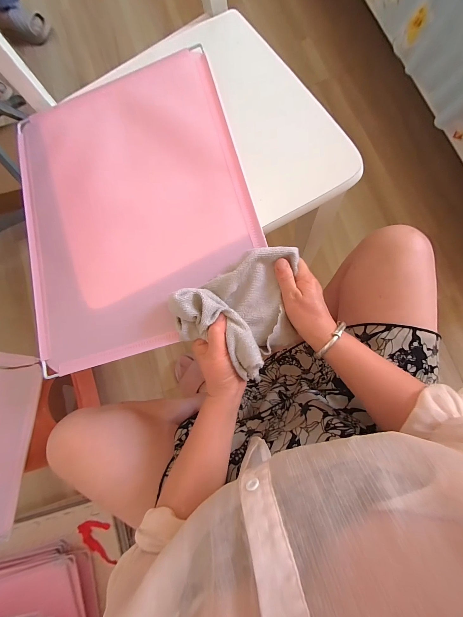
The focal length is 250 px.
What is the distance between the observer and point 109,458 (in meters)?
0.368

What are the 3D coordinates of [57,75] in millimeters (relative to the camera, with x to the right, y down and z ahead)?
(-720, -964, 1043)

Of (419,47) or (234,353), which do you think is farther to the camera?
(419,47)

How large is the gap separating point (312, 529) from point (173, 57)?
62.2 centimetres

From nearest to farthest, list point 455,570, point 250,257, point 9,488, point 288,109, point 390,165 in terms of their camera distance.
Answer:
point 455,570
point 250,257
point 288,109
point 9,488
point 390,165

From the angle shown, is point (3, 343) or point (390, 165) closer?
point (390, 165)

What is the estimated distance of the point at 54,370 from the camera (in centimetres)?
35.1

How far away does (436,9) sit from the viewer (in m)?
0.562

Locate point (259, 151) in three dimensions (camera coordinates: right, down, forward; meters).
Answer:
(0.039, -0.223, 0.357)

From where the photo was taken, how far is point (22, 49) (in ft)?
3.384

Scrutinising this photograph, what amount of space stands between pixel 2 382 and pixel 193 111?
2.074ft

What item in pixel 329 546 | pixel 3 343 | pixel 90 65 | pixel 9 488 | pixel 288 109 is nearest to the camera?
pixel 329 546

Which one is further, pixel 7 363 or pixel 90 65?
pixel 90 65

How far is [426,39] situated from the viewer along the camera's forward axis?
1.962 feet

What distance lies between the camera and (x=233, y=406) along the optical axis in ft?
1.021

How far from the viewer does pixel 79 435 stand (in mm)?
379

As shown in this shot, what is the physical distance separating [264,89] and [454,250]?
2.350 ft

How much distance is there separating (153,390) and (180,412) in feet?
0.981

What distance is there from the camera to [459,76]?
566mm

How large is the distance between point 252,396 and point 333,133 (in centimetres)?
44.5

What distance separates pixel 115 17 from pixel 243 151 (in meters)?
1.285

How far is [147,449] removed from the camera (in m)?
0.393

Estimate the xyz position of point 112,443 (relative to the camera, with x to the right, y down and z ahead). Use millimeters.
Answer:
(-178, 203, 378)
